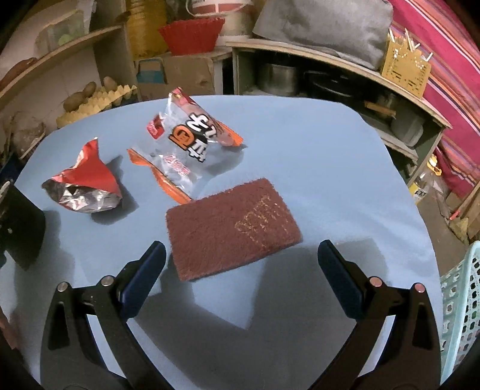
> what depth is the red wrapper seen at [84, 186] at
Around 0.114 meters.
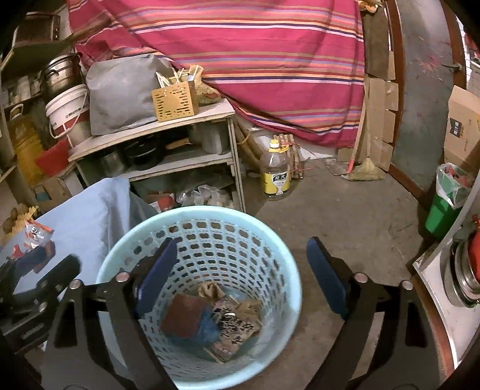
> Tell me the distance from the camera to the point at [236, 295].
Its depth is about 0.355 meters.
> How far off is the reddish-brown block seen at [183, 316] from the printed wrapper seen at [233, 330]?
About 0.096 meters, straight-line.
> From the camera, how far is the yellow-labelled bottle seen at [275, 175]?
Depth: 0.952 meters.
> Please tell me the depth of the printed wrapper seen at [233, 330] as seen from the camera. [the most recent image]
Looks like 0.273 meters.
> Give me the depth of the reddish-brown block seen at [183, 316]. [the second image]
About 0.263 meters.
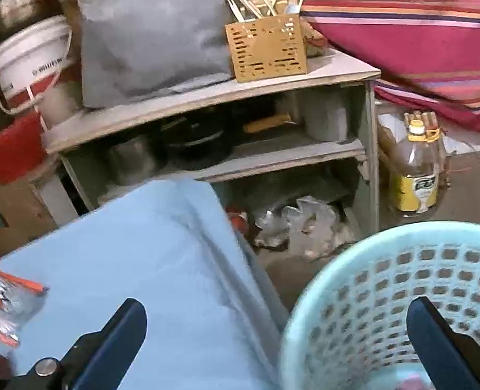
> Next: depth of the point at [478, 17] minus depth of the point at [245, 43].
Around 0.157 meters deeper.
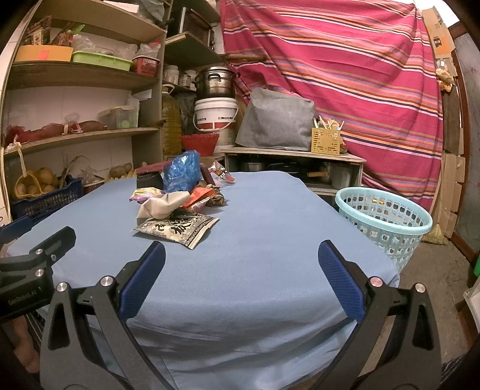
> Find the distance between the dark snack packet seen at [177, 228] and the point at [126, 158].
Straight line: 1.017 meters.
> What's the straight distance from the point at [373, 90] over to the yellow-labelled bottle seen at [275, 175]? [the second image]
1.025 meters
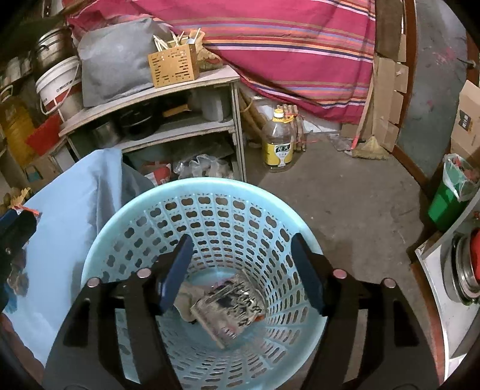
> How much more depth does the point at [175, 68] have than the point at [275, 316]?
The point at [175, 68] is farther by 0.255 meters.
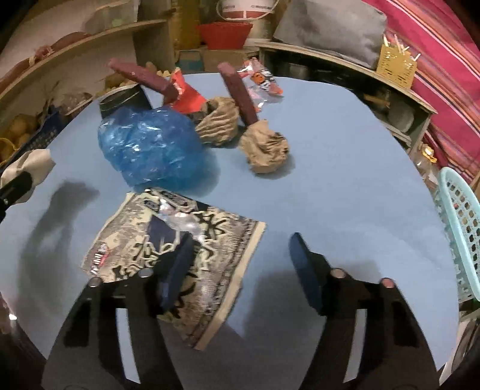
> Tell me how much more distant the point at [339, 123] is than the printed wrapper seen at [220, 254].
0.137 meters behind.
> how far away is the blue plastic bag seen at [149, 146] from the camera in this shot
Depth: 0.121 meters.
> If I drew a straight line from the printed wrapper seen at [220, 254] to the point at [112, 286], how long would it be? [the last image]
About 0.063 meters apart.
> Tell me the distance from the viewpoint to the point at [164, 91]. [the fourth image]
I'd say 1.032 meters.
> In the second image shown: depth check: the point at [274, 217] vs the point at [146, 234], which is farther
I think the point at [274, 217].
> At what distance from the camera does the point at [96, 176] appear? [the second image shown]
It's about 0.729 meters away.
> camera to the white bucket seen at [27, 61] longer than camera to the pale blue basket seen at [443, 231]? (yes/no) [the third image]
Yes
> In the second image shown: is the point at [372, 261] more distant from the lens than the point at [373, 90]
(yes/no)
No
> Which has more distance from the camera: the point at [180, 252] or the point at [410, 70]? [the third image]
My answer is the point at [410, 70].
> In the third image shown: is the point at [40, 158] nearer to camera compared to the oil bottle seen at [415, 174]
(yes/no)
Yes
